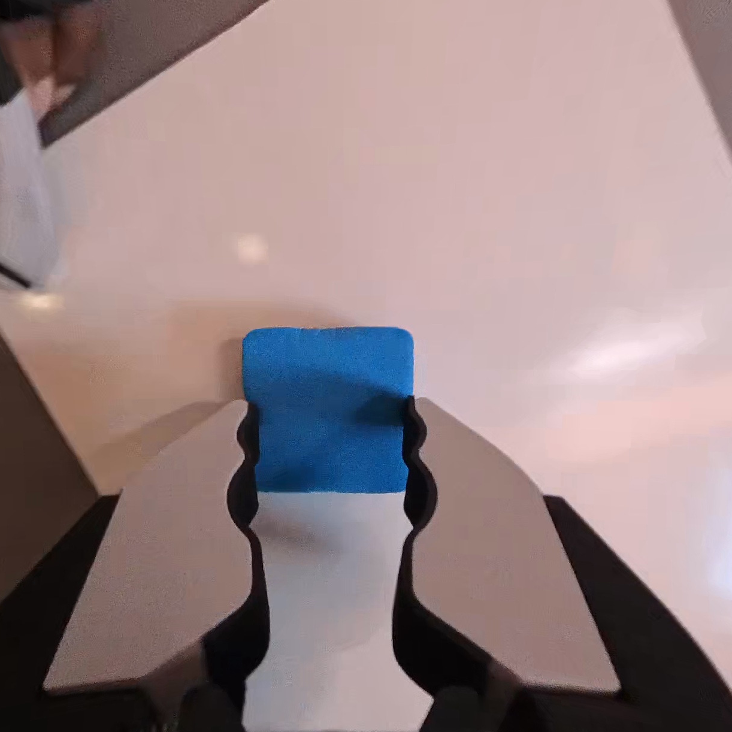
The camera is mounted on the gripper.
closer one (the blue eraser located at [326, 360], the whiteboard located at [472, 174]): the blue eraser
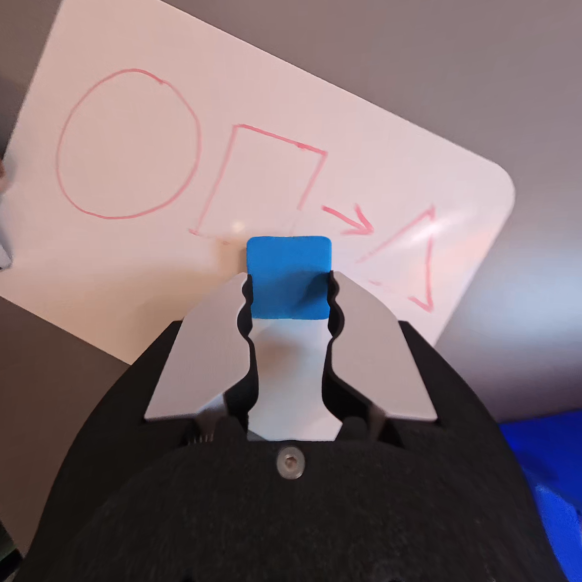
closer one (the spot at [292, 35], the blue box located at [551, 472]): the blue box located at [551, 472]
